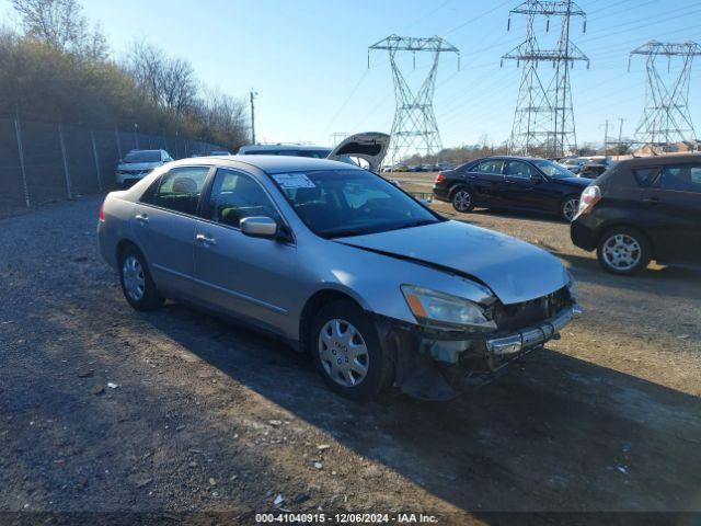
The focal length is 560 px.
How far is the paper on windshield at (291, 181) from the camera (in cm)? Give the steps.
Edge pixels: (272, 175), (315, 186)
Physical size ~ 36.8 cm
Size in pixels = sqrt((315 - 272)**2 + (186 - 175)**2) = 44 px
Distance from the camera = focal length * physical size / size in pixels = 560 * 36.8 / 44 = 468.4 cm
